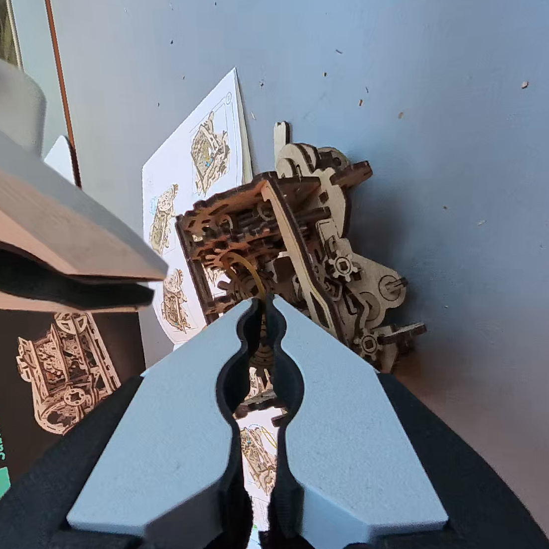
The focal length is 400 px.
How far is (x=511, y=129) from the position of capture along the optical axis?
0.140 m

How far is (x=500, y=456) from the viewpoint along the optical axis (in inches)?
5.57

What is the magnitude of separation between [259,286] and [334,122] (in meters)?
0.097

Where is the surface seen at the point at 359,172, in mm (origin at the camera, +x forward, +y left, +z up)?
(146, -29, 33)

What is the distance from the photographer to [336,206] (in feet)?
0.484

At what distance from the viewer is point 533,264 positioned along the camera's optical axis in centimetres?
13.5

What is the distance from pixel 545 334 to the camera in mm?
131

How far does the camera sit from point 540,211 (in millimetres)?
134

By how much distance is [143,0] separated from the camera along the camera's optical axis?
325 mm

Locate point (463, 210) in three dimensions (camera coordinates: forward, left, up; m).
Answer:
(0.152, -0.068, 0.021)

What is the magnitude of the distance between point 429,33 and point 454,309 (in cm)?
10.0

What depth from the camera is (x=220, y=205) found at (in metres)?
0.147

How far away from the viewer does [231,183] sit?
24.3 cm

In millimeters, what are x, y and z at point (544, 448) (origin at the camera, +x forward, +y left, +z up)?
(131, -93, -61)
